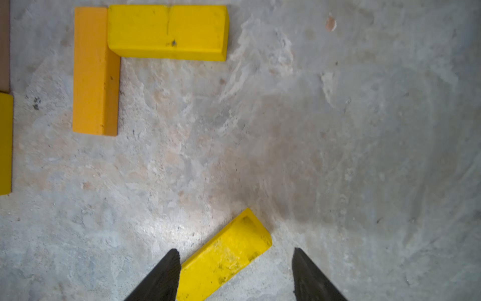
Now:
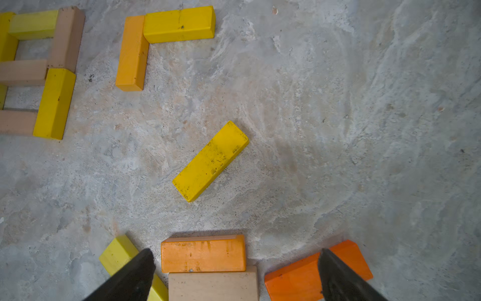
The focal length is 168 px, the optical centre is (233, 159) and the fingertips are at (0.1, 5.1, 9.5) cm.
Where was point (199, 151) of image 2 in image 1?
[202, 246]
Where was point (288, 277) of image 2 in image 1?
out of view
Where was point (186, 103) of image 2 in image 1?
[181, 165]
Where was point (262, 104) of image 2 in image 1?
[294, 184]
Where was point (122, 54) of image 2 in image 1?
[77, 74]
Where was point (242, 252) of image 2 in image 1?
out of view
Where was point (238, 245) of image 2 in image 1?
out of view
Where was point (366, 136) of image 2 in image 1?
[433, 251]
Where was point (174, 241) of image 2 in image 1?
out of view
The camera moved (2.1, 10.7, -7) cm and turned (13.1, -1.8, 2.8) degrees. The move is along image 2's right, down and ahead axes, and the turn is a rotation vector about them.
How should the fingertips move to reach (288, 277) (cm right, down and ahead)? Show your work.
Same point in image 1: out of view, so can't triangulate
Depth ≈ 15.9 cm
Right of the camera ≈ 5.3 cm
Down from the camera ≈ 10.3 cm
Offset = (right, down, depth) − fingertips = (5.3, 10.3, 15.9) − (0.1, 5.1, 9.5) = (5.2, 5.2, 6.4) cm
If I closed now, would that point be between the fingertips? no
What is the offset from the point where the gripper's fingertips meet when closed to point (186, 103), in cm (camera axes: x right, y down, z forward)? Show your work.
Same point in image 1: (181, 165)
Lens distortion: small
Without the rotation = (181, 165) rotated by (-13.1, 1.8, -2.8) degrees = (186, 207)
Disparity in y = 207 − 103 = 104 px
Pixels from centre = 207 − 159 = 48 px
Depth = (focal length × move down − pixels from centre × move ahead) / disparity = (168 × 10.7 − 48 × (-7)) / 104 = (1797.6 − (-336)) / 104 = 2133.6 / 104 = 20.5 cm
Right of the camera ≈ -5.8 cm
Down from the camera ≈ -6.4 cm
Offset = (right, down, depth) − fingertips = (-5.8, -6.4, 20.5) − (0.1, 5.1, 9.5) = (-5.9, -11.5, 11.0) cm
If I closed now, would that point be between the fingertips? no
